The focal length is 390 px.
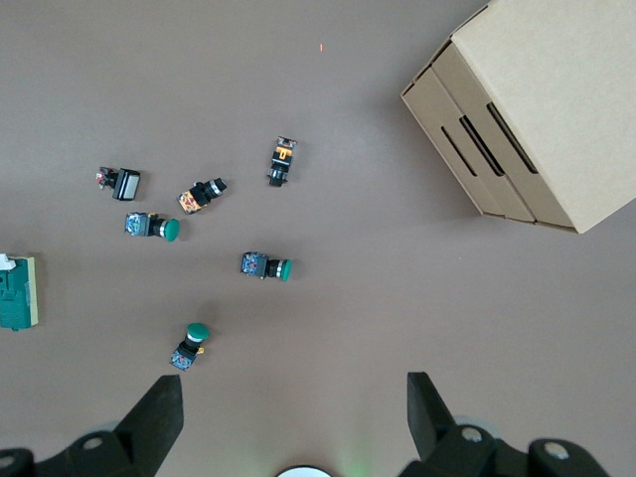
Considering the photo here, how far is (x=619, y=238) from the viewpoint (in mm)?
648

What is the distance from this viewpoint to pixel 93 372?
68.8 centimetres

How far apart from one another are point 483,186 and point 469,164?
0.039m

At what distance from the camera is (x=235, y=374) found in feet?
2.254

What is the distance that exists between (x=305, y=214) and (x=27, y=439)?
0.666m

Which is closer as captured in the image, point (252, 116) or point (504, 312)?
point (252, 116)

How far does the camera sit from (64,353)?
683mm

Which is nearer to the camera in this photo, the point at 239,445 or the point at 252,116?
the point at 252,116

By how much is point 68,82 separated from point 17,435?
2.103 feet

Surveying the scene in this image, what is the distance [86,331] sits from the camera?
677 mm

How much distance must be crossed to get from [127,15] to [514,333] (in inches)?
32.75

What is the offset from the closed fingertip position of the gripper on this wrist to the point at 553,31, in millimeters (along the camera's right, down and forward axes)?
(235, -261, 203)

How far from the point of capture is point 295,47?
1.988 ft

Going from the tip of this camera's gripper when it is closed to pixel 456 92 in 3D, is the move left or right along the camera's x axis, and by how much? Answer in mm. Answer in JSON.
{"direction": "right", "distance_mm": 166}

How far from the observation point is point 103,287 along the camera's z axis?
0.665 m

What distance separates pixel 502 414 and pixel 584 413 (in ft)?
0.493

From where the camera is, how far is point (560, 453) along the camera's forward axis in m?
0.093

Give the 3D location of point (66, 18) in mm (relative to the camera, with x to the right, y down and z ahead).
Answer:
(-402, -350, 602)

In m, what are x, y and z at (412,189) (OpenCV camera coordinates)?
(0.153, -0.084, 0.638)

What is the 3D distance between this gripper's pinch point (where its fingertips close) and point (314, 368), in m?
0.548

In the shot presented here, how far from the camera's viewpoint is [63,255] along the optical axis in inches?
25.87

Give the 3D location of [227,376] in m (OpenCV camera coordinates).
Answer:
(-0.167, 0.244, 0.688)

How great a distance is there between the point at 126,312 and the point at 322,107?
0.486 meters

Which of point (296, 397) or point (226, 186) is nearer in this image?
point (226, 186)

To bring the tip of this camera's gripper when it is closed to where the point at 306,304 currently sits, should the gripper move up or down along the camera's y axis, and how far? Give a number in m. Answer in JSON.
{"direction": "down", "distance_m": 0.052}
